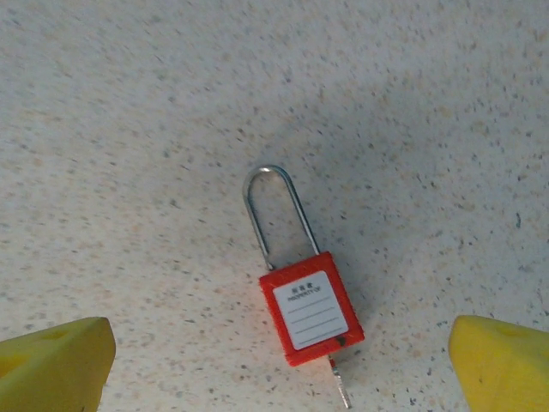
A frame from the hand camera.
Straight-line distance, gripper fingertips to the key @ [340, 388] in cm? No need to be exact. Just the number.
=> 10
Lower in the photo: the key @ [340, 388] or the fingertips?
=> the key @ [340, 388]
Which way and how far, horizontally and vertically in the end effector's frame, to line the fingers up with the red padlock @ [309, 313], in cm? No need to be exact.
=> 1 right, then 4 down
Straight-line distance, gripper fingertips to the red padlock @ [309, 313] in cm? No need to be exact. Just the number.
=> 7
